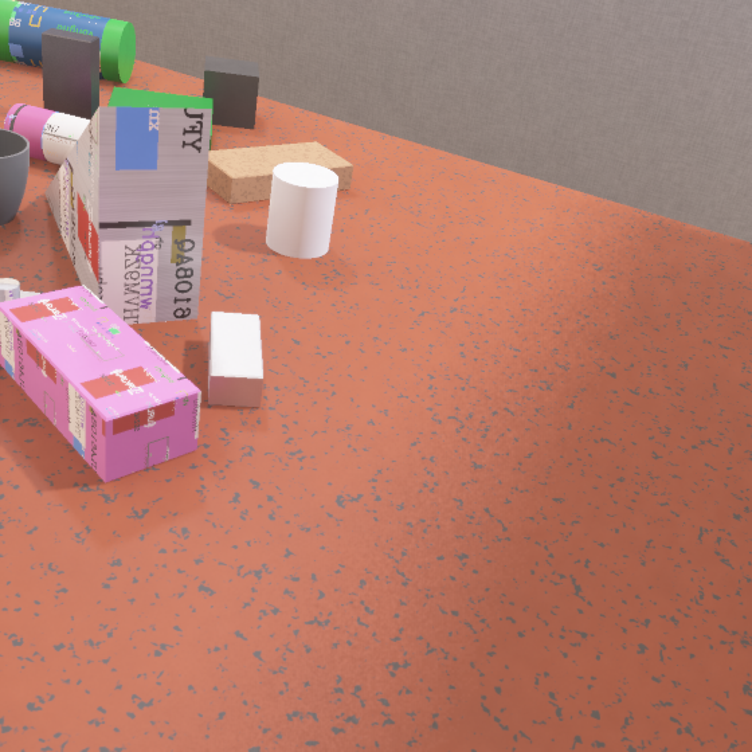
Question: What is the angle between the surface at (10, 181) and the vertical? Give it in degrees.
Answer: 8°

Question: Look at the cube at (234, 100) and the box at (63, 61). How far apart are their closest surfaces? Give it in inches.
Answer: 3.2 inches

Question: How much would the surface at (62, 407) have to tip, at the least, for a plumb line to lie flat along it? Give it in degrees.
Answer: 0°

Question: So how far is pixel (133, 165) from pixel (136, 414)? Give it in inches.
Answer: 5.1 inches

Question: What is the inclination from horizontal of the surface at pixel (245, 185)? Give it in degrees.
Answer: 90°

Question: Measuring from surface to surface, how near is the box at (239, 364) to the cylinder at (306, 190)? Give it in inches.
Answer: 4.2 inches

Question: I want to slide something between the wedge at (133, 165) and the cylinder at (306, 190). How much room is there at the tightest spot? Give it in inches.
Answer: 2.6 inches

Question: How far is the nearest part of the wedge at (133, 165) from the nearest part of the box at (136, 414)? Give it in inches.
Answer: 0.6 inches

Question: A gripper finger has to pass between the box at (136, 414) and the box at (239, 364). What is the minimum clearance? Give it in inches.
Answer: 0.9 inches

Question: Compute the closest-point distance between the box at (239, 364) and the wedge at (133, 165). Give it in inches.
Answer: 0.9 inches

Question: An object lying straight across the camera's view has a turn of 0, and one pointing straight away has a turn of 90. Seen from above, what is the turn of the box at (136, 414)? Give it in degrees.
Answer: 48°

